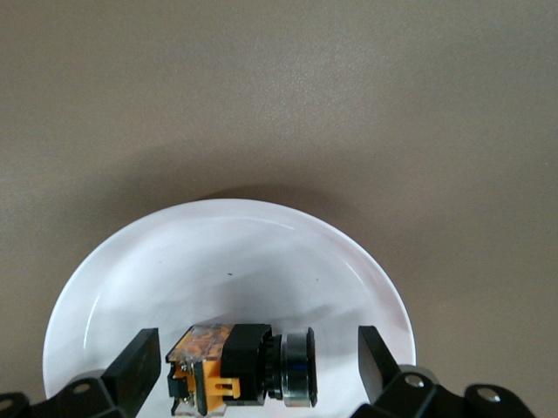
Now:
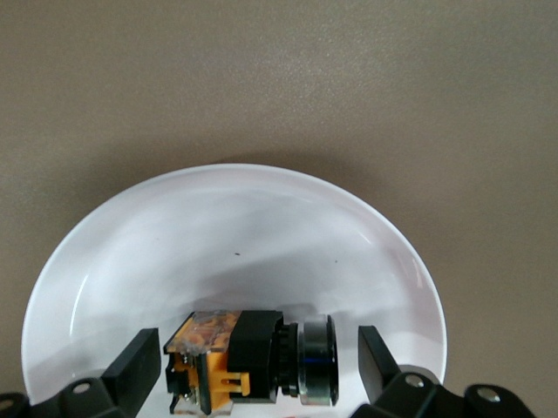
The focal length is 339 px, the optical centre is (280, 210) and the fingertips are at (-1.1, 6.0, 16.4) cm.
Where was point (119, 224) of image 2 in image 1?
[126, 250]
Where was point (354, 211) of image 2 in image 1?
[331, 236]
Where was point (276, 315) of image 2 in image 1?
[265, 328]
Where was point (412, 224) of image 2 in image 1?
[383, 245]
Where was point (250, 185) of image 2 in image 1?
[240, 215]
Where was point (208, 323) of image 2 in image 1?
[205, 335]
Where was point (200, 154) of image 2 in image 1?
[196, 188]
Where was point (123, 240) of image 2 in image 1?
[130, 263]
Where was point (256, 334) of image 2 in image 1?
[246, 344]
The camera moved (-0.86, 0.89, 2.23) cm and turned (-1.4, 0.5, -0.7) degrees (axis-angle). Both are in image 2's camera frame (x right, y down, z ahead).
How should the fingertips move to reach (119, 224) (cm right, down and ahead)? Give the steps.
In image 1: (126, 250)
Lens distortion: small
Without the rotation = (126, 250) rotated by (1.4, -0.5, 0.7) degrees = (122, 240)
Disparity in y = 240 − 224 = 16 px
Pixels from centre = 240 − 210 = 30 px
Depth = (focal length × move down − pixels from centre × move ahead) ÷ disparity = (339 × 0.89 − 30 × 2.23) ÷ 16 = (301.71 − 66.9) ÷ 16 = 234.81 ÷ 16 = 14.7 cm
Right of the camera = (x − centre x) × depth ÷ focal length = (119 − 280) × 14.7 ÷ 339 = -7.0 cm
Down from the camera = (y − centre y) × depth ÷ focal length = (224 − 210) × 14.7 ÷ 339 = 0.6 cm
Offset = (right, down, depth) − fingertips = (-7.0, 0.6, 14.7) − (-1.1, 6.0, 16.4) = (-5.9, -5.4, -1.7) cm
Would the fingertips close on that exact spot? no
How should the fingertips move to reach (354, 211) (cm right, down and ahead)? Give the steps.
In image 1: (331, 236)
Lens distortion: small
Without the rotation = (331, 236) rotated by (1.4, -0.5, 0.7) degrees = (328, 228)
Disparity in x = 328 − 354 = -26 px
Pixels from centre = 328 − 280 = 48 px
Depth = (focal length × move right − pixels from centre × move ahead) ÷ disparity = (339 × (-0.86) − 48 × 2.23) ÷ (-26) = (-291.54 − 107.04) ÷ (-26) = -398.58 ÷ (-26) = 15.3 cm
Right of the camera = (x − centre x) × depth ÷ focal length = (354 − 280) × 15.3 ÷ 339 = 3.3 cm
Down from the camera = (y − centre y) × depth ÷ focal length = (211 − 210) × 15.3 ÷ 339 = 0.0 cm
Offset = (right, down, depth) − fingertips = (3.3, 0.0, 15.3) − (-1.1, 6.0, 16.4) = (4.4, -6.0, -1.1) cm
Would the fingertips close on that exact spot? no
